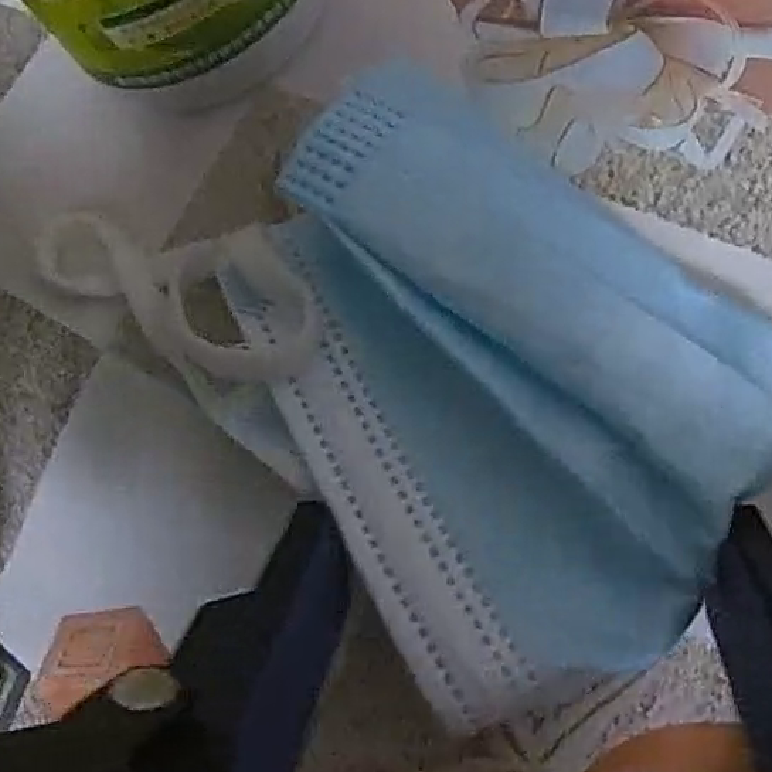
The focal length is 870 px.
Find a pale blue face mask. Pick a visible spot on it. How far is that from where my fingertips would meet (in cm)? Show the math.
Where the fingertips would meet: at (523, 531), depth ~ 12.9 cm
Pale blue face mask: at (529, 417), depth ~ 11.5 cm
Ahead = object depth - fingertip depth = 11.5 - 12.9 = -1.4 cm
Right of the fingertips ~ 0.1 cm
Down from the fingertips ~ -2.0 cm
Distance = sqrt(ahead**2 + right**2 + down**2) = sqrt((-1.4)**2 + 0.1**2 + (-2.0)**2) = 2.4 cm
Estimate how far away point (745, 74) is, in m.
0.153
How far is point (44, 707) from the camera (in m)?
0.126
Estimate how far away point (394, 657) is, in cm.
12.5
